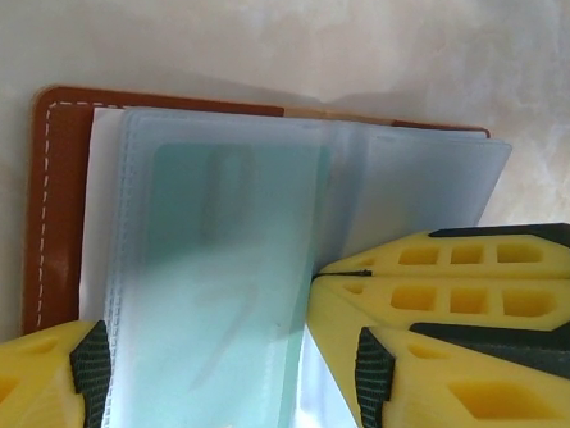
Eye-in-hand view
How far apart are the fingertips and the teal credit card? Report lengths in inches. 0.8
